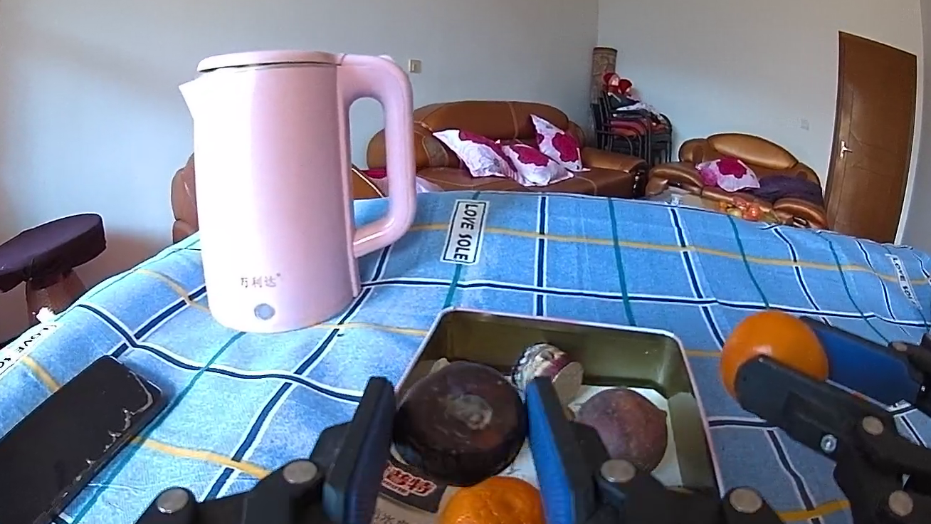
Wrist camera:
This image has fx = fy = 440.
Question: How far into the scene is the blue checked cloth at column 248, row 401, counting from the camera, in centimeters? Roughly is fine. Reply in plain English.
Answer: The camera is separated from the blue checked cloth at column 248, row 401 by 24 centimeters.

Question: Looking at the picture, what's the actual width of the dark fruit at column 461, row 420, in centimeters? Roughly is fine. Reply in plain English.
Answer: The true width of the dark fruit at column 461, row 420 is 3 centimeters.

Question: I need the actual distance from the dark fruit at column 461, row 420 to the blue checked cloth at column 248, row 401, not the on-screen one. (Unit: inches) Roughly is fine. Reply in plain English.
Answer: The distance separating the dark fruit at column 461, row 420 and the blue checked cloth at column 248, row 401 is roughly 7 inches.

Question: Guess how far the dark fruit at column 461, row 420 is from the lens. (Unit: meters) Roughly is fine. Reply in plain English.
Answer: The dark fruit at column 461, row 420 is at a depth of 0.11 meters.

